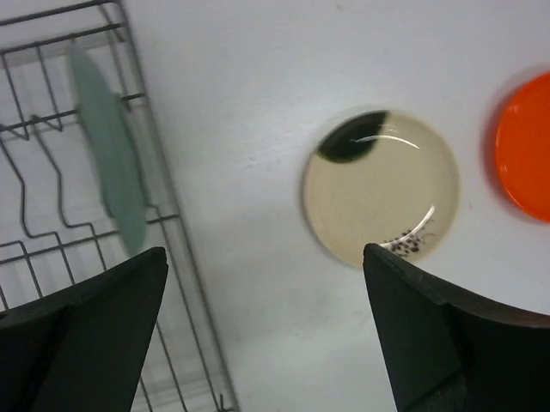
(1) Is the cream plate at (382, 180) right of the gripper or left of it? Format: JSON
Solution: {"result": "right"}
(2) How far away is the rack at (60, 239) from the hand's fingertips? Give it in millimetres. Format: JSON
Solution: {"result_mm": 268}
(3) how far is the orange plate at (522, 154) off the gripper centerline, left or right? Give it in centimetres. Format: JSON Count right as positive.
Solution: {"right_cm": 24.4}
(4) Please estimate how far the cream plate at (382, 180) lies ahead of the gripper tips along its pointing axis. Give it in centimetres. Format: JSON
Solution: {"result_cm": 15.1}
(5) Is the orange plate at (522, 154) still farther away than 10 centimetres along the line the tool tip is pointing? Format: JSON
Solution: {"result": true}
